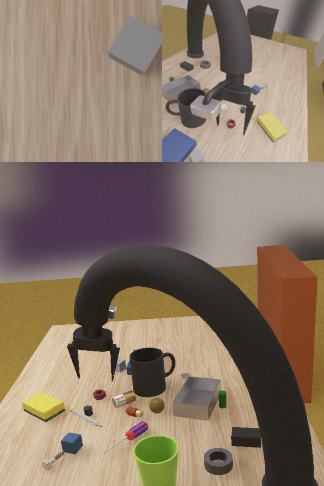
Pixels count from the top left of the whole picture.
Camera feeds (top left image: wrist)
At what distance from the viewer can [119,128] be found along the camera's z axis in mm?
159

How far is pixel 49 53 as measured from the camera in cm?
16.9

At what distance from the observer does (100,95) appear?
16.2 centimetres

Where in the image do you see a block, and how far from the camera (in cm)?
(136, 45), 13.3 cm

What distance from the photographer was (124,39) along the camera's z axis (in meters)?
0.135

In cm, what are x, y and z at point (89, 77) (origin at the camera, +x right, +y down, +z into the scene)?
(0.6, -0.2, 16.4)

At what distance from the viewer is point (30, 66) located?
17.2cm

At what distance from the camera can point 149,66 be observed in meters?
0.157

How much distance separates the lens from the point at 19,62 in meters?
0.173

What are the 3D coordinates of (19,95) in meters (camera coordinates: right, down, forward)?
(-0.048, 0.011, 0.172)

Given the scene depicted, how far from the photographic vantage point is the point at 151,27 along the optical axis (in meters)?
0.132

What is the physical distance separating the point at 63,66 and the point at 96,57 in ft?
0.084
